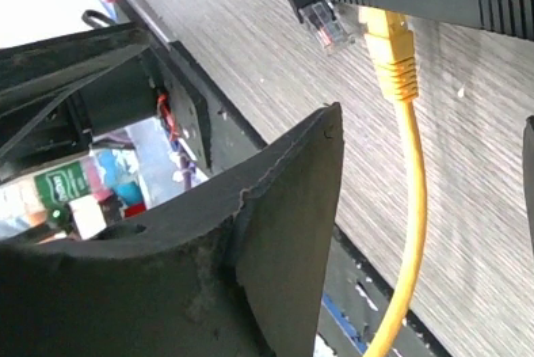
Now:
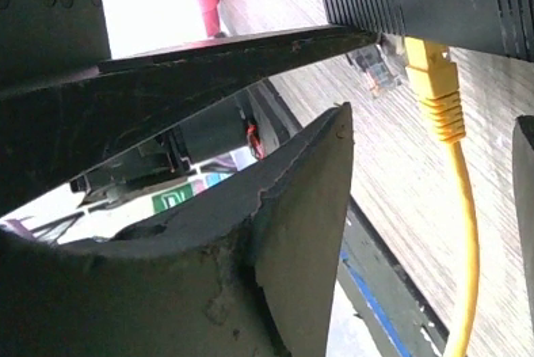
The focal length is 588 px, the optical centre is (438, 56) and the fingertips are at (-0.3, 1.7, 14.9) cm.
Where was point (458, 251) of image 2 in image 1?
[407, 204]
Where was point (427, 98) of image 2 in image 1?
[387, 63]
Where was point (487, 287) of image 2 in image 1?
[431, 232]
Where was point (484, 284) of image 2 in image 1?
[429, 231]
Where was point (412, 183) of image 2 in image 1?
[357, 141]
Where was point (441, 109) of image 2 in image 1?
[399, 72]
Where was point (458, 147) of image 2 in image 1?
[411, 106]
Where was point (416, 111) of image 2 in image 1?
[369, 70]
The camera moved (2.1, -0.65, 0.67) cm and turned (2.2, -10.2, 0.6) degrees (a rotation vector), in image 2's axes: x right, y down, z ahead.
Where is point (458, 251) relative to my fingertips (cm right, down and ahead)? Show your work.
Same point in image 1: (407, 204)
Lens distortion: small
Without the rotation = (407, 204) rotated by (-2.2, 10.2, -0.6) degrees = (514, 229)
Shift in x = 514 − 458 = 56 px
Pixels from centre = 514 − 438 = 76 px
Depth = (focal length × move right − pixels from centre × move ahead) / shift = (588 × 2.1 − 76 × 0.67) / 56 = (1234.8 − 50.92) / 56 = 1183.88 / 56 = 21.1 cm
Right of the camera = (x − centre x) × depth / focal length = (458 − 438) × 21.1 / 588 = 0.7 cm
Down from the camera = (y − centre y) × depth / focal length = (251 − 56) × 21.1 / 588 = 7.0 cm
From the fingertips = (right, down, depth) − fingertips = (0.7, 7.0, 21.1) − (-0.3, 1.7, 14.9) = (1.0, 5.3, 6.2) cm
If I closed now, would that point be between the fingertips? no
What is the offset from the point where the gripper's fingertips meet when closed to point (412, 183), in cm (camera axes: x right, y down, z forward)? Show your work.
Same point in image 1: (357, 141)
Lens distortion: small
Without the rotation = (357, 141) rotated by (-2.2, 10.2, -0.6) degrees = (463, 164)
Shift in x = 463 − 412 = 51 px
Pixels from centre = 463 − 438 = 25 px
Depth = (focal length × move right − pixels from centre × move ahead) / shift = (588 × 2.1 − 25 × 0.67) / 51 = (1234.8 − 16.75) / 51 = 1218.05 / 51 = 23.9 cm
Right of the camera = (x − centre x) × depth / focal length = (412 − 438) × 23.9 / 588 = -1.1 cm
Down from the camera = (y − centre y) × depth / focal length = (183 − 56) × 23.9 / 588 = 5.2 cm
From the fingertips = (right, down, depth) − fingertips = (-1.1, 5.2, 23.9) − (-0.3, 1.7, 14.9) = (-0.8, 3.5, 9.0) cm
If I closed now, would that point be between the fingertips? no
